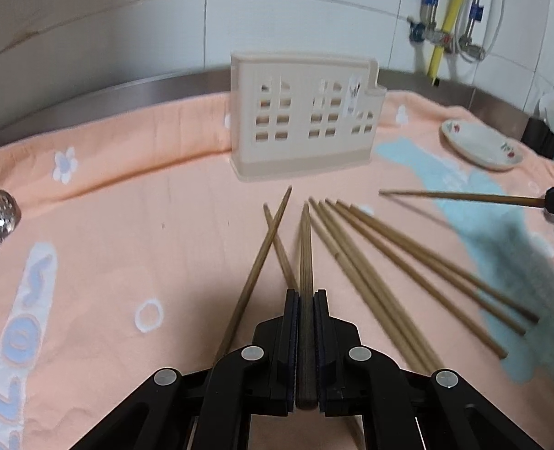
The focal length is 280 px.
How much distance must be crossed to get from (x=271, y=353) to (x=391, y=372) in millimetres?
36

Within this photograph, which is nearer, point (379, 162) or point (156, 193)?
point (156, 193)

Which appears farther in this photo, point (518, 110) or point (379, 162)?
point (518, 110)

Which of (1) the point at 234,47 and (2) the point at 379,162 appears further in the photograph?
(2) the point at 379,162

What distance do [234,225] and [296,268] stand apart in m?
0.076

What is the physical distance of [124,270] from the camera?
0.219m

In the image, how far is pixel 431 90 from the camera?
0.474 metres

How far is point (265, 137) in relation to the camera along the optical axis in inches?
11.79

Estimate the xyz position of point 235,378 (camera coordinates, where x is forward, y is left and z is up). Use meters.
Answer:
(0.064, 0.012, -0.039)

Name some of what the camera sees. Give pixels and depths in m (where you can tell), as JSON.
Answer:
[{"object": "chopstick", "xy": [304, 243]}, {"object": "cream utensil holder", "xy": [303, 114], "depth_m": 0.291}, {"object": "towel", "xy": [120, 215], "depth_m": 0.272}]

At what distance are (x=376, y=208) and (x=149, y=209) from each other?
24.7 cm

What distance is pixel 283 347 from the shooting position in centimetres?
7.9

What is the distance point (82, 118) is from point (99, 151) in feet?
0.169

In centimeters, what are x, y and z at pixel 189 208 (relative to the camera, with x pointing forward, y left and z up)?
(28.3, 9.2, 1.7)

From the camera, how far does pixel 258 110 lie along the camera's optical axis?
10.84 inches

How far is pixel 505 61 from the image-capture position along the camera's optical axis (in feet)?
1.384

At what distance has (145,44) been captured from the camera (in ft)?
0.912

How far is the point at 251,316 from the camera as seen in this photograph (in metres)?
0.195
